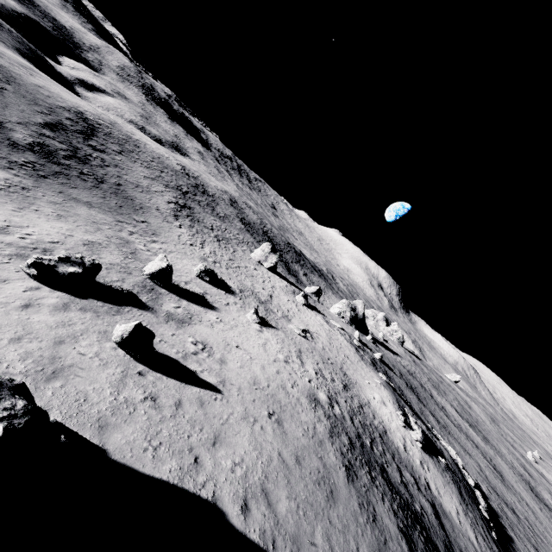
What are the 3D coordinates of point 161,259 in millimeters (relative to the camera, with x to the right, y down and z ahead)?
(-9297, -1368, 22453)

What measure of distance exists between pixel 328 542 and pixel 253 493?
3.26 meters

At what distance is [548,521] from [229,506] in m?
76.5

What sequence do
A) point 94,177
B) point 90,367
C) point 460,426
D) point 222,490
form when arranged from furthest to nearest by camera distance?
point 460,426 > point 94,177 > point 90,367 > point 222,490

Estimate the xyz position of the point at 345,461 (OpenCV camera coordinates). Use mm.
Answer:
(3750, 9992, 14906)

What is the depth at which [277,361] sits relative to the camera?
70.2 ft

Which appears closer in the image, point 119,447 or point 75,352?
point 119,447

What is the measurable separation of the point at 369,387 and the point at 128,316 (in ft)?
84.6

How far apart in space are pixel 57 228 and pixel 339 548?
995 inches

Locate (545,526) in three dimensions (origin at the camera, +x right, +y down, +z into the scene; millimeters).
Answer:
(44647, 41504, 45719)

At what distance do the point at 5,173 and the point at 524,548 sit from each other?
64.7 metres

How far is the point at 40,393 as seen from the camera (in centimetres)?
801

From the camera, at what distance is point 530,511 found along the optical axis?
46.5m

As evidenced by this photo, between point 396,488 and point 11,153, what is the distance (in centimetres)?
4161

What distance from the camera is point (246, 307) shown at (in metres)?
30.8

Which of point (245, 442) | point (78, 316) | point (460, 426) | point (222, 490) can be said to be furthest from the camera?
point (460, 426)

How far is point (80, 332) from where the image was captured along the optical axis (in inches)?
453

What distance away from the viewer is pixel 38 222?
1977 centimetres

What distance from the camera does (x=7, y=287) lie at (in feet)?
38.3

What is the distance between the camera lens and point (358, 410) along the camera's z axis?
75.9ft

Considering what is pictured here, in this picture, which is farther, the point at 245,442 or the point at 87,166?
the point at 87,166

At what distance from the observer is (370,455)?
17719 millimetres
